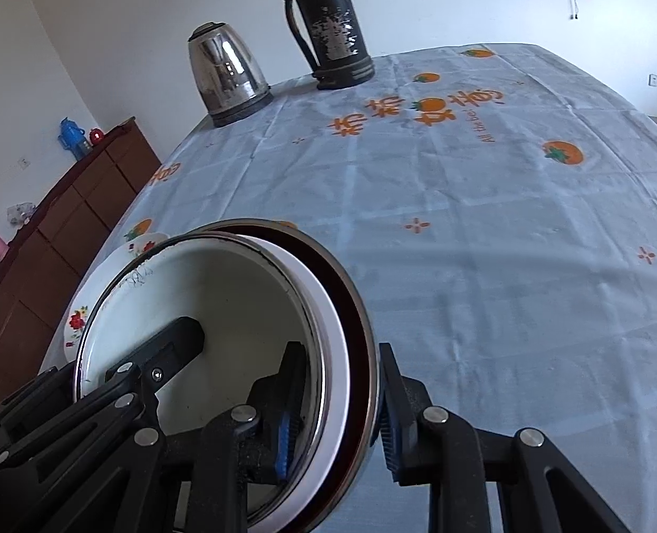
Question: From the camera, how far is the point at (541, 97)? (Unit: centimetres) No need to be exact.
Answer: 38

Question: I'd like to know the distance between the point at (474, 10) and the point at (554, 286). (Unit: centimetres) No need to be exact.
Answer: 191

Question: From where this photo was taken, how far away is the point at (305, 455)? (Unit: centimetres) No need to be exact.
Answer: 7

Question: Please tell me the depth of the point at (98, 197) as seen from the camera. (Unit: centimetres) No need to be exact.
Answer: 177

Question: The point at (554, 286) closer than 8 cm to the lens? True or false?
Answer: False

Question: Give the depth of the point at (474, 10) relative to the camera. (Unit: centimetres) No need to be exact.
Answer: 125

